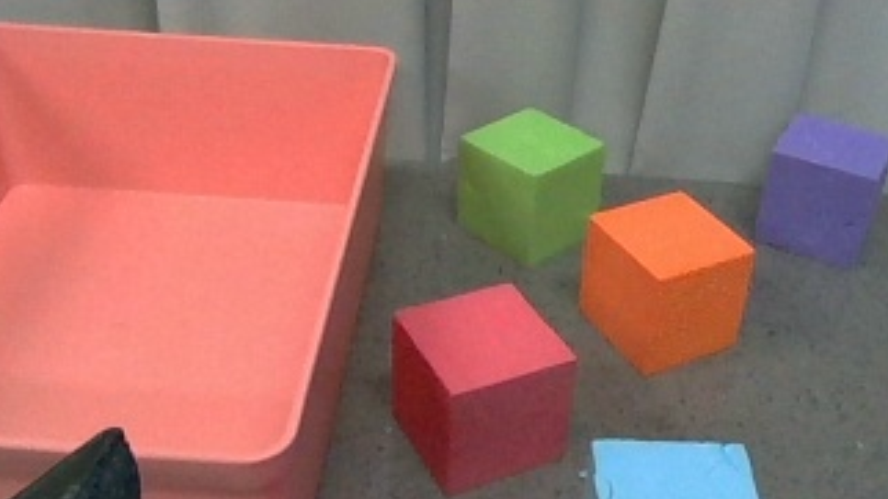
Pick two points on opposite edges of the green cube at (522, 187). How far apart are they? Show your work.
True size ≈ 8.3 cm
Endpoints: (493, 247), (556, 121)
Apparent size = √((556 - 493)² + (247 - 121)²) = 141 px
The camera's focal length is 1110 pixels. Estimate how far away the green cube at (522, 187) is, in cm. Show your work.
Depth = focal length × true size / apparent size = 1110 × 8.3 / 141 = 65.3 cm
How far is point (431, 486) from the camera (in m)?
0.49
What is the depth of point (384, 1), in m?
0.67
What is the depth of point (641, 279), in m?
0.54
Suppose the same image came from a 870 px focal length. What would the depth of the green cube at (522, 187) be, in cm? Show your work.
Depth = focal length × true size / apparent size = 870 × 8.3 / 141 = 51.2 cm
